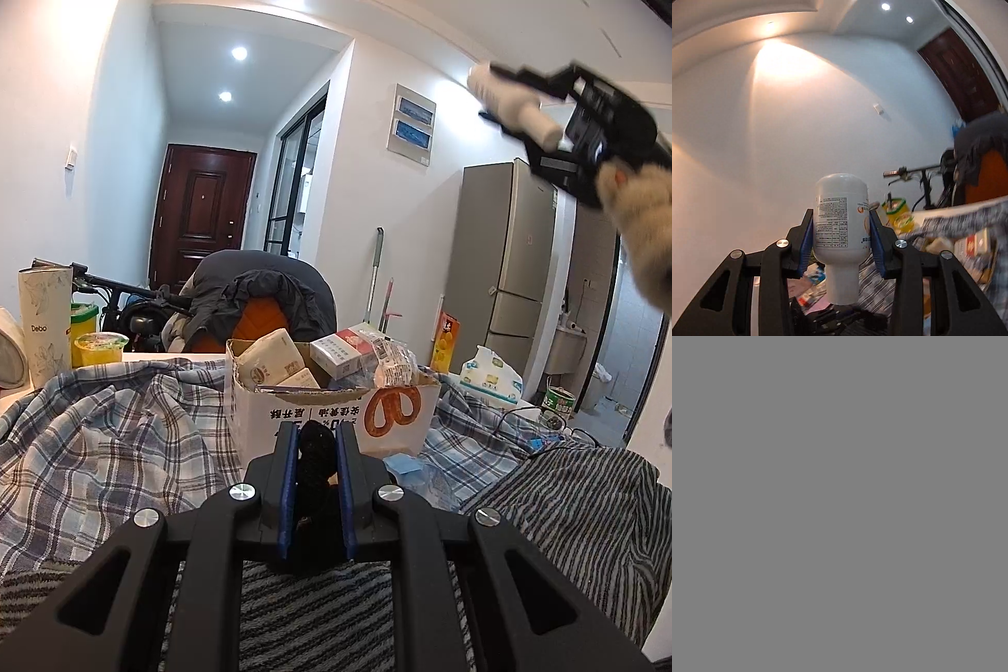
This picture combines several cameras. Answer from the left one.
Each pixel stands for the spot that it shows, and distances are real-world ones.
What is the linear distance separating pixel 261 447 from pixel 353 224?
63.31 inches

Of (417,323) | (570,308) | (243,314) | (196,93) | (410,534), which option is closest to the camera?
(410,534)

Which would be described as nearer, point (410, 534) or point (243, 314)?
point (410, 534)

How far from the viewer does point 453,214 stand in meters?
1.94

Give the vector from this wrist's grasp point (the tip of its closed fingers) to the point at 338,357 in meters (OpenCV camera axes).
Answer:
(0.010, -0.017, 0.231)

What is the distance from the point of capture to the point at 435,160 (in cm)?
176.5

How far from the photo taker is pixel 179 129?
3069 millimetres

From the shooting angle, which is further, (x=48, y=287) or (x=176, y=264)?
(x=176, y=264)

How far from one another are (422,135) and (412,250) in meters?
0.78

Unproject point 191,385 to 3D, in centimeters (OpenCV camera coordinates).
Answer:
(-19.7, 6.6, 39.7)

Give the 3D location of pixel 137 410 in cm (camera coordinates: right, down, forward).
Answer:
(-23.8, 8.7, 32.2)

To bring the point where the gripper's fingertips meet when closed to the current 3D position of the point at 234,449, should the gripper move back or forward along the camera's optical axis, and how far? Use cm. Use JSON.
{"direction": "forward", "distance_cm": 16.5}

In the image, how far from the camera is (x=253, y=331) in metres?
0.84

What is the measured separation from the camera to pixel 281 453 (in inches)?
3.75

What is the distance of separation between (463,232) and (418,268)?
40.7 centimetres

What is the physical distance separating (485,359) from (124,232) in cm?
261.0

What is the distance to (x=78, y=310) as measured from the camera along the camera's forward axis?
1.270 feet

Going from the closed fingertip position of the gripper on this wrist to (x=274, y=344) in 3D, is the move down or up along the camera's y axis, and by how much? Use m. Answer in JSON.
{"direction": "up", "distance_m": 0.031}

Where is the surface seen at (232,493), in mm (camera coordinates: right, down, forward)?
(-27, 41, 73)

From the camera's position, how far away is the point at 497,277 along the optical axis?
1657mm

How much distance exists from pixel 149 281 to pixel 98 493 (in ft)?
13.29

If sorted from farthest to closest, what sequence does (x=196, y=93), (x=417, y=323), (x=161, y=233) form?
(x=161, y=233) → (x=196, y=93) → (x=417, y=323)

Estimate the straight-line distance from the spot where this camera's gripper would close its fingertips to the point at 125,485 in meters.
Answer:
0.20

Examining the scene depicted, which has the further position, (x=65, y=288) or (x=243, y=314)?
(x=243, y=314)

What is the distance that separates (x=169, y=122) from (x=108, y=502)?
13.899 feet

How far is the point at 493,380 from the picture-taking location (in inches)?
21.83

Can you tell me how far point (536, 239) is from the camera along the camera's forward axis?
165.2 centimetres
